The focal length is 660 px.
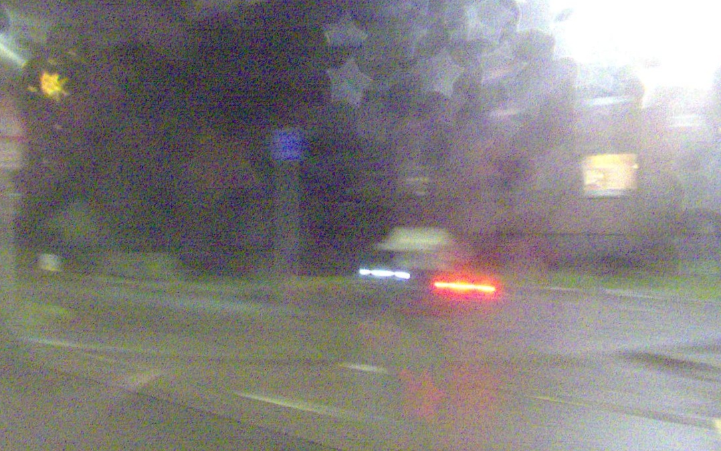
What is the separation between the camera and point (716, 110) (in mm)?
19461

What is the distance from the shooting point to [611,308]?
1175 centimetres

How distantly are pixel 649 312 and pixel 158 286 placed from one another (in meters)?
9.34

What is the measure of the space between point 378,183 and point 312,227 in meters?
2.17

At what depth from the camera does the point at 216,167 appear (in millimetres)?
15238

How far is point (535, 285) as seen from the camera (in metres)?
14.7

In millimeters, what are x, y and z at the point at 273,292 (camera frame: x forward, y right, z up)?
(12464, -1657, -1226)

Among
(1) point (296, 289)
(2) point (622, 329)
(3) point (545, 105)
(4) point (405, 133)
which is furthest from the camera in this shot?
(3) point (545, 105)

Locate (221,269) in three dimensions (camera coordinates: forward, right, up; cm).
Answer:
(1882, -402, -122)

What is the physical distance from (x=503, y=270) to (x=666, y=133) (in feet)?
24.4

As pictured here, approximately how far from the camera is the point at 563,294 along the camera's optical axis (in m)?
13.7

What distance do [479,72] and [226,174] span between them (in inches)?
462

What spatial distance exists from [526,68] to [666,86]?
4285 mm

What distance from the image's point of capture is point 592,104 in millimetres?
21425

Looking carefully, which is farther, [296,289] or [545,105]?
[545,105]

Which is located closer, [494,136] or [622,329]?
[622,329]

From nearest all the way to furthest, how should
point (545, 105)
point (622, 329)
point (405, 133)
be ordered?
point (622, 329)
point (405, 133)
point (545, 105)

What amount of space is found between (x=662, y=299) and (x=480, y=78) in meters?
12.2

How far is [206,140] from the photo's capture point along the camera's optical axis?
14.8 m

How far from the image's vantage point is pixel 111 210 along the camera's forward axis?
1723 centimetres

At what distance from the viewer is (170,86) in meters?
17.4

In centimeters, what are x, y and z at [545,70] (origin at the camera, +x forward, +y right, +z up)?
(2213, 595, 489)

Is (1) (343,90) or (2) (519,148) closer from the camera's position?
(1) (343,90)
